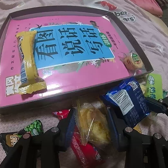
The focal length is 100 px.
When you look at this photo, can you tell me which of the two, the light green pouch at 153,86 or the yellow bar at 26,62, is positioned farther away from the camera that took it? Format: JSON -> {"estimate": "light green pouch"}
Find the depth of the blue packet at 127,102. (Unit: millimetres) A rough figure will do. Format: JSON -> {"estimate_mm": 114}
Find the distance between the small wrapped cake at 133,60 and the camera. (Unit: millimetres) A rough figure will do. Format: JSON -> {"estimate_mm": 177}
